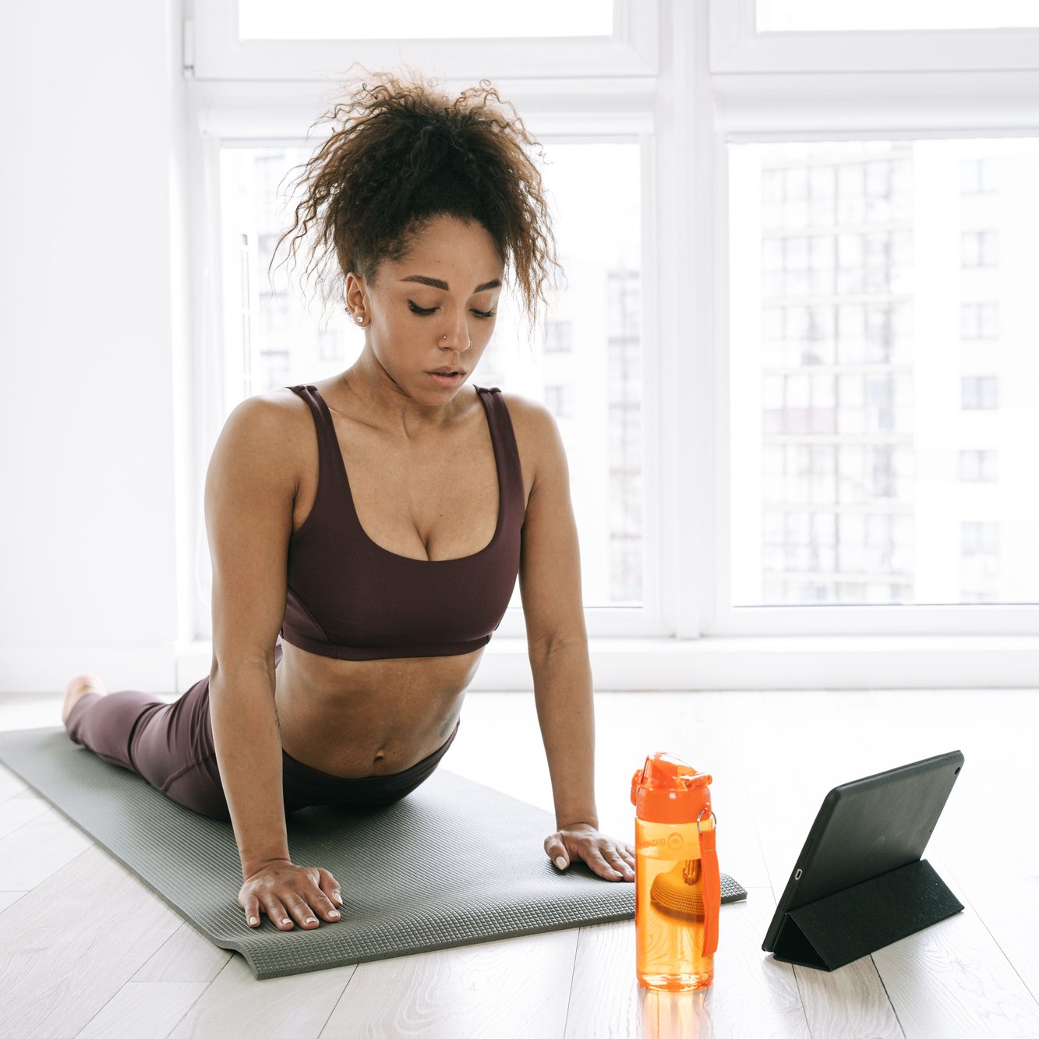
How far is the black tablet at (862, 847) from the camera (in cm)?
146.8
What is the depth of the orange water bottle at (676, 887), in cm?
133.5
